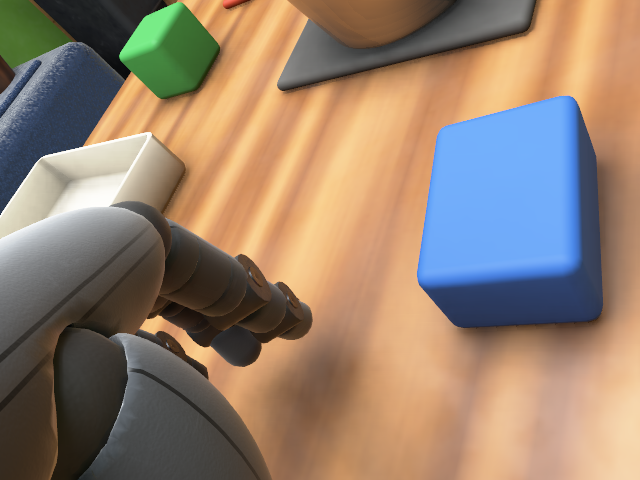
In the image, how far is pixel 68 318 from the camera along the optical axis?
0.277ft

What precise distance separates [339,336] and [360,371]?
20 mm

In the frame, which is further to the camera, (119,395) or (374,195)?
(374,195)

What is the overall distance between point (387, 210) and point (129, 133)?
0.294 m

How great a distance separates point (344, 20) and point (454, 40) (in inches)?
2.28

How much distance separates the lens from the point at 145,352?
8.8 centimetres

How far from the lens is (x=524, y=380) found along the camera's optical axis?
181 millimetres

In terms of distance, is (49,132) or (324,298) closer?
(324,298)

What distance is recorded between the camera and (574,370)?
6.86 inches

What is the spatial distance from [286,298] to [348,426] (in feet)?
0.177

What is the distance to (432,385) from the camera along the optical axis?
7.76 inches

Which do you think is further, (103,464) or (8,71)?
(8,71)

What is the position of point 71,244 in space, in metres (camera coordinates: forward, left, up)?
(0.098, 0.043, -0.001)

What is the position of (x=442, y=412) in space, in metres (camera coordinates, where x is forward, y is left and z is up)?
(0.190, -0.041, -0.057)

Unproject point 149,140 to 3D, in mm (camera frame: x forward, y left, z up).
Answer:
(356, 106, 62)

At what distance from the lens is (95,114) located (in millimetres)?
1824

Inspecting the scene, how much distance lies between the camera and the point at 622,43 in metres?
0.235

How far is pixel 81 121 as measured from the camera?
178.6cm

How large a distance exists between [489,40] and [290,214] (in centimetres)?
13.0

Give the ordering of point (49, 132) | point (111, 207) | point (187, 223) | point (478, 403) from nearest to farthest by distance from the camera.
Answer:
1. point (111, 207)
2. point (478, 403)
3. point (187, 223)
4. point (49, 132)

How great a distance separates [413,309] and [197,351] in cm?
11.3

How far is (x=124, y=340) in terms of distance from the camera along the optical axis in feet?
0.292

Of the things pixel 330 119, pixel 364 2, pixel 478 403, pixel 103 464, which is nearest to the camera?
pixel 103 464
